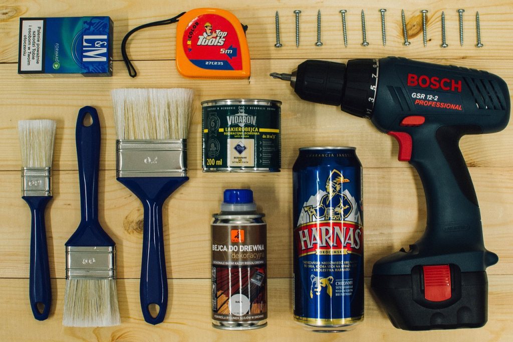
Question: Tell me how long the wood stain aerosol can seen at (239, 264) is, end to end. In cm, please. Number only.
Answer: 12.5

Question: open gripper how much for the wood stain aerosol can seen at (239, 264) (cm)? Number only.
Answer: 4.9

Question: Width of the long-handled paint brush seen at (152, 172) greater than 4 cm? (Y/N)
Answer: Y

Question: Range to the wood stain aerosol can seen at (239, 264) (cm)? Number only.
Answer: 62.6

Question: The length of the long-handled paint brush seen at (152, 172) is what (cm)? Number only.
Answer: 21.7

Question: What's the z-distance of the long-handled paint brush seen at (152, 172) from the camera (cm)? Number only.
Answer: 65.7

